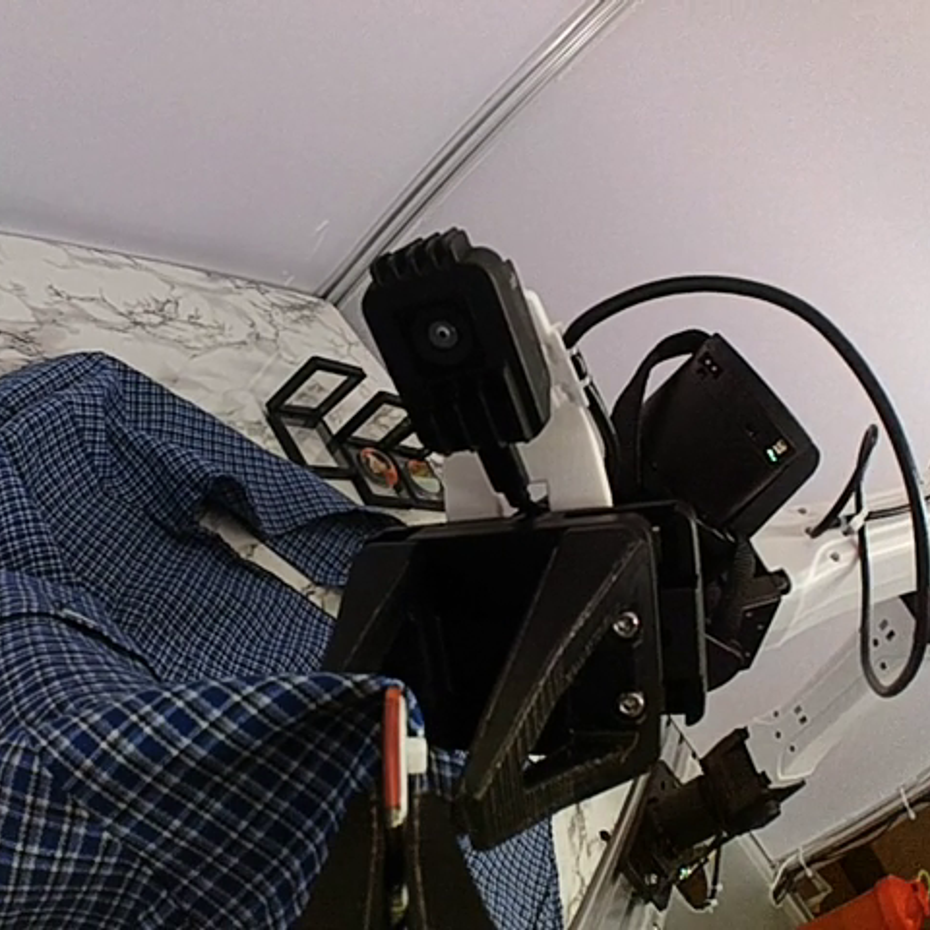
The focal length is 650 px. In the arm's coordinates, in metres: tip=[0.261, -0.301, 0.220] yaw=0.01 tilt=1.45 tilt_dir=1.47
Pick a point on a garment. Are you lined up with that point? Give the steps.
Garment: at (159, 789)
Where the gripper would land, going straight down: (237, 889)
Offset right in the picture ≈ -0.022 m
Offset up in the picture ≈ 0.015 m
Picture right, in the arm's axes = (cos(yaw), sin(yaw)) = (cos(0.01), sin(0.01)) = (1.000, 0.010)
Picture up, in the arm's axes = (-sin(yaw), cos(yaw)) = (-0.010, 1.000)
Move = offset right · picture right + offset up · picture up = -0.022 · (1.000, 0.010) + 0.015 · (-0.010, 1.000) = (-0.022, 0.015) m
New position = tip + move = (0.261, -0.301) + (-0.022, 0.015) = (0.239, -0.286) m
Length of the move = √((-0.022)² + 0.015²) = 0.027 m
Lined up (within 0.02 m)? 0.027 ≥ 0.02, so no
